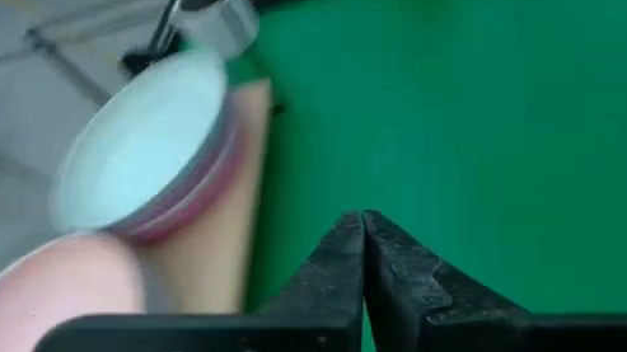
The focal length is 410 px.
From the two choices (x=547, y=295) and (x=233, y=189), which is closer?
(x=547, y=295)

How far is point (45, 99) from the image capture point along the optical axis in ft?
7.95

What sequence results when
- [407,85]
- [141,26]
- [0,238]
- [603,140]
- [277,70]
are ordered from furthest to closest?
[141,26] → [0,238] → [277,70] → [407,85] → [603,140]

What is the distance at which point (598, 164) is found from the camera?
0.31 meters

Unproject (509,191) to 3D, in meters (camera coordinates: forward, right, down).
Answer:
(0.326, 0.157, 0.012)

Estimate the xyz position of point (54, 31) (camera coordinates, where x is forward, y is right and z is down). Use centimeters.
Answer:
(287.3, -181.4, -101.6)

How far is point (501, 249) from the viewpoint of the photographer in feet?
1.00

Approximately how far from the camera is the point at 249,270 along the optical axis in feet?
1.22

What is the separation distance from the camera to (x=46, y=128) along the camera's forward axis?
2245 millimetres

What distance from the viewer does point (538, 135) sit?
34.2 cm

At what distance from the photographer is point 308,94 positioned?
467 mm

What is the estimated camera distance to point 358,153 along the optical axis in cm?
39.9

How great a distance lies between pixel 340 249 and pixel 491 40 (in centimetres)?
41.0

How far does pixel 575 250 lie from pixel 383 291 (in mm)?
271

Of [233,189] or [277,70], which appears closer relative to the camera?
[233,189]

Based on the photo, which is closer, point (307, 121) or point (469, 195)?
point (469, 195)

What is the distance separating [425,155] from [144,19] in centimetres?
260.6

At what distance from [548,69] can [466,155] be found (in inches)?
4.68

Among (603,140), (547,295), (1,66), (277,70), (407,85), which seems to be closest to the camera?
(547,295)

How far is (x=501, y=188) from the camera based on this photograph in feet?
1.08

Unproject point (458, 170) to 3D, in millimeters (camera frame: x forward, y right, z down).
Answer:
(351, 125, -4)

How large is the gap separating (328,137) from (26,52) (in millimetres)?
3275

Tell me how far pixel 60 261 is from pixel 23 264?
0.04 metres
